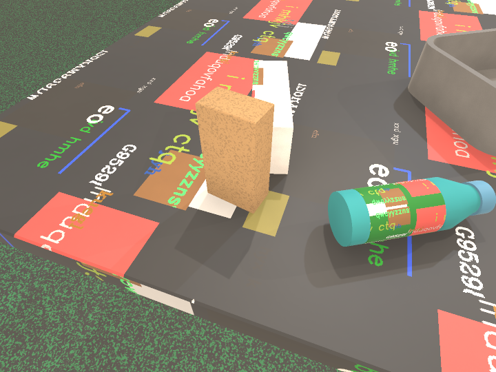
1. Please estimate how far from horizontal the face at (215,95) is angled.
around 0°
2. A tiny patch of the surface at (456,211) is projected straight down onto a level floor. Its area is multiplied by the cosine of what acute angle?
around 57°
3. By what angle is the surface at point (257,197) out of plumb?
around 0°
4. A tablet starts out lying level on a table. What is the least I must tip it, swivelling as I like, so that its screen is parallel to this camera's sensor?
around 44°
